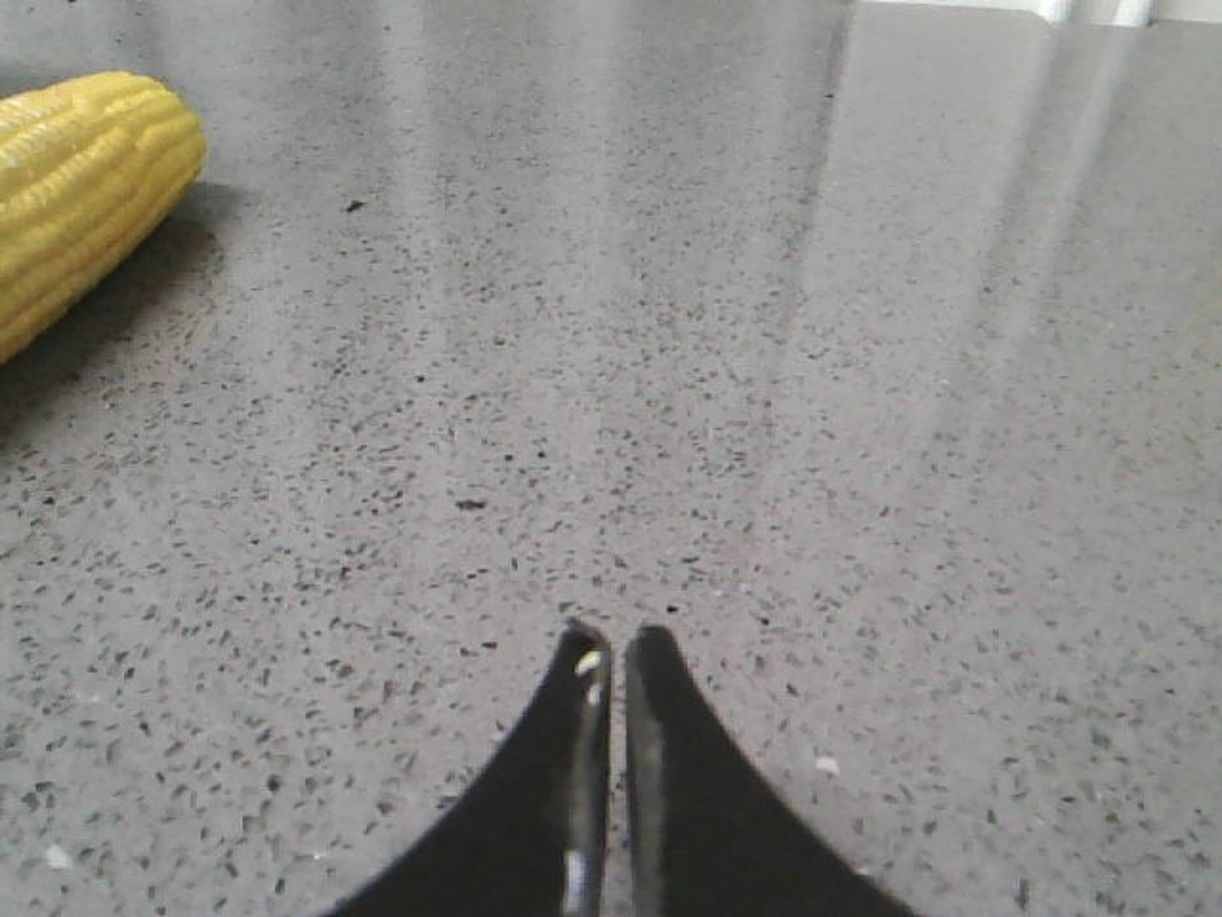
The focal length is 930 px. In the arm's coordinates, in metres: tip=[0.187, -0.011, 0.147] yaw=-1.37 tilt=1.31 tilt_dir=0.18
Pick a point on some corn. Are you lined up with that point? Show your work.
Corn: pixel (104, 148)
Going straight down, the gripper lands at: (610, 865)
Gap right in the image ≈ -0.131 m
Gap up in the image ≈ 0.170 m
Image right, in the arm's axes = (cos(yaw), sin(yaw)) = (cos(-1.37), sin(-1.37)) = (0.199, -0.980)
Image up, in the arm's axes = (-sin(yaw), cos(yaw)) = (0.980, 0.199)
Move = gap right * image right + gap up * image up = -0.131 * (0.199, -0.980) + 0.170 * (0.980, 0.199) = (0.141, 0.162) m
New position = tip + move = (0.187, -0.011) + (0.141, 0.162) = (0.328, 0.151) m
Distance to move = sqrt(0.141^2 + 0.162^2) = 0.215 m
Lined up (within 0.02 m)? 0.215 >= 0.02, so no
